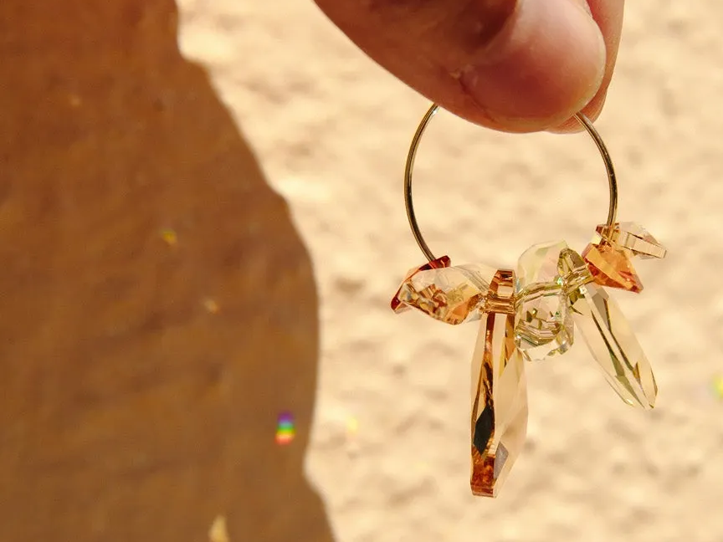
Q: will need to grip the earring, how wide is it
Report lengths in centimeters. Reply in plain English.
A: That'd be about 2.4 cm.
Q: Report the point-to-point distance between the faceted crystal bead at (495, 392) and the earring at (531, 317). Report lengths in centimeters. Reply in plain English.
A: Looks like 0.9 cm.
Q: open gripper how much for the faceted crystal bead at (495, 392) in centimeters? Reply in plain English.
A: That'd be about 0.5 cm.
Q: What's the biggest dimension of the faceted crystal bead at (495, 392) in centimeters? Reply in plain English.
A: About 2.1 cm.
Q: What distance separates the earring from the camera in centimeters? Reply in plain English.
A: 16.1 cm or so.
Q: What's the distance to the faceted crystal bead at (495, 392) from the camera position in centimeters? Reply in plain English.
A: Its depth is about 15.6 cm.
